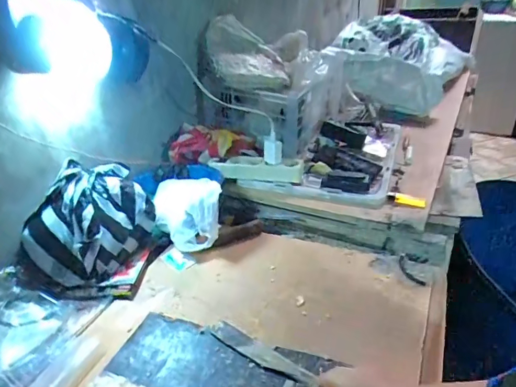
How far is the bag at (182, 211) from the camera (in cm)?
84.1
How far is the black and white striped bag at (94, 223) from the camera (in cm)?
76.6
